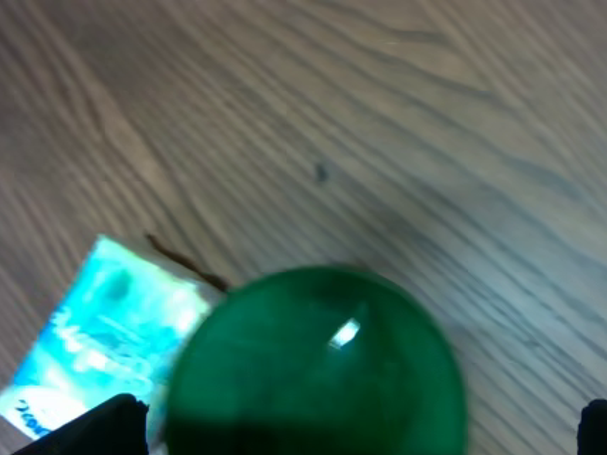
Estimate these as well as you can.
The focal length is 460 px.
Is the teal packet within a radius of 7 centimeters around the gripper fingertips?
A: Yes
B: No
B
need to line the fingers up with the green-lidded jar, which way, left or right?
A: right
B: left
B
